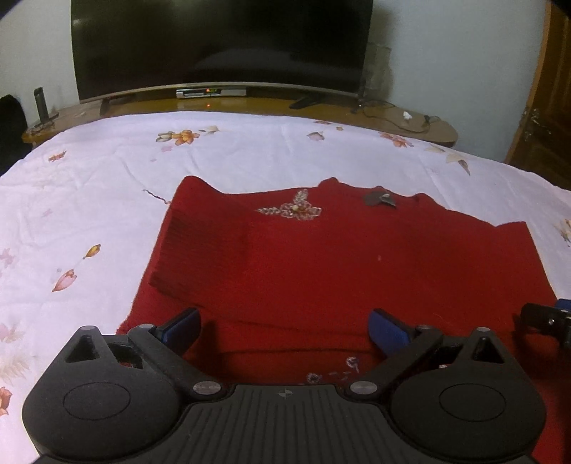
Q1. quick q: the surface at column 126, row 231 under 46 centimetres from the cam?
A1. Yes.

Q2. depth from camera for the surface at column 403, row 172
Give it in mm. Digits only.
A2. 371

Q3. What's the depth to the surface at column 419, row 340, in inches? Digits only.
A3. 3.4

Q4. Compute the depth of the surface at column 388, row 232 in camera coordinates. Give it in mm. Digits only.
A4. 245

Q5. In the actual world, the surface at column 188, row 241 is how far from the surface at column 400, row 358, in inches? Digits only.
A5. 6.5

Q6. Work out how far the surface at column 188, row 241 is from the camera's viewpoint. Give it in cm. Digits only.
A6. 19.3

